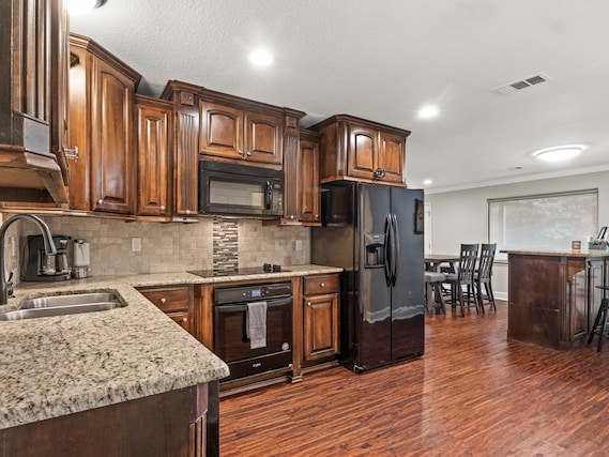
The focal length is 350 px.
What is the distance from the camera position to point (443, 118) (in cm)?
332

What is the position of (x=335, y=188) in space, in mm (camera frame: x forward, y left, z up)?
(3290, -286, 369)

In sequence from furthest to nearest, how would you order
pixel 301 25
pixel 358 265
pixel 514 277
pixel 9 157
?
pixel 514 277, pixel 358 265, pixel 301 25, pixel 9 157

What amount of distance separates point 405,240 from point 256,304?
1532 millimetres

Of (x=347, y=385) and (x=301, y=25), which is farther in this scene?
(x=347, y=385)

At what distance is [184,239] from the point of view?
3.00 metres

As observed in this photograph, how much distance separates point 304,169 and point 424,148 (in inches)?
76.9

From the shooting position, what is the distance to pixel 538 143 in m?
4.22

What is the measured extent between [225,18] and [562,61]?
2.08m

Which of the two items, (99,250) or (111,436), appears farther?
(99,250)

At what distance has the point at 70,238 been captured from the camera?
243 cm

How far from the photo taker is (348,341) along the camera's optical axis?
10.4ft

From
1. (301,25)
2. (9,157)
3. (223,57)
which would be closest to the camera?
(9,157)

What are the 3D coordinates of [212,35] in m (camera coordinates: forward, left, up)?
(1.95, 0.52, 1.08)

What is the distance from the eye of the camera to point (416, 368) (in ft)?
10.5

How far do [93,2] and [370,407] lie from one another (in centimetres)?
287

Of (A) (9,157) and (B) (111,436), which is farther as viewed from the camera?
(B) (111,436)

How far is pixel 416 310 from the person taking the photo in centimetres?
341

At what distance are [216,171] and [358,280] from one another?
151 centimetres

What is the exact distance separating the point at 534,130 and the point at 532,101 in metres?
0.92

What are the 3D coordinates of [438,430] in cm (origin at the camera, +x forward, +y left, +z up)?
(218, -82, -124)

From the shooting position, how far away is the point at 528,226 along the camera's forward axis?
6.40 m

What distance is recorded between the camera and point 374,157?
11.3 feet
